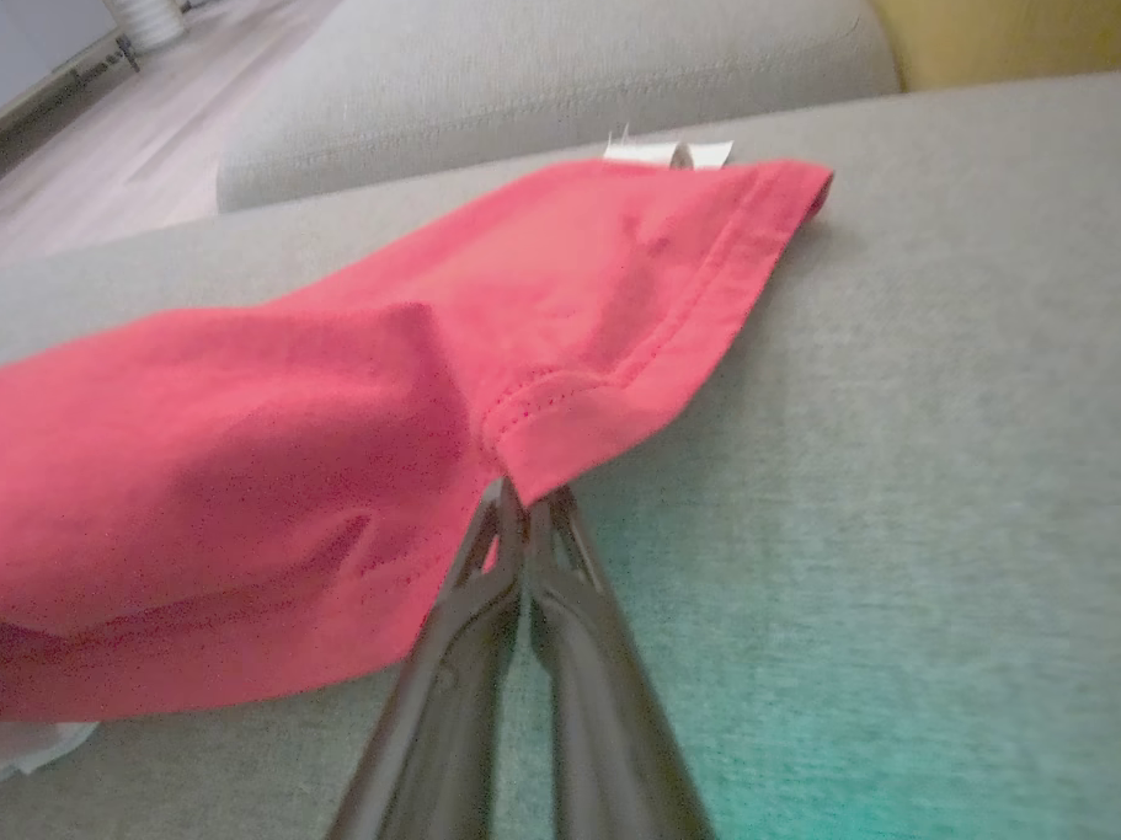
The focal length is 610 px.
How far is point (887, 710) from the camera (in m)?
0.102
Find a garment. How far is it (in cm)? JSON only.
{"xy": [223, 482], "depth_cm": 12.3}
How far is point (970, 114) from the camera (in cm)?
22.3
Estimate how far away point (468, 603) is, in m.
0.079
